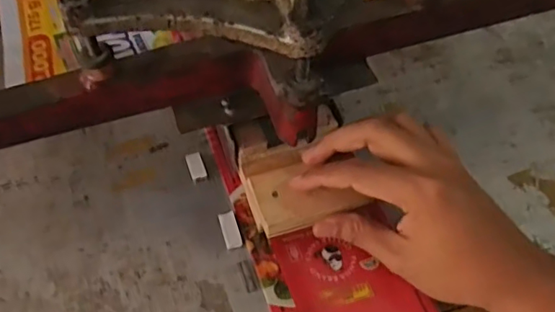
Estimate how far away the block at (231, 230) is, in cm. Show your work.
Opposite edges: (225, 212), (236, 249)
Physical size ≈ 2.8 cm
Size in the image = √((236 - 225)² + (249 - 212)²) = 39 px
Focal length ≈ 540 px
Distance from the camera = focal length · physical size / size in the image = 540 · 2.8 / 39 = 38.8 cm
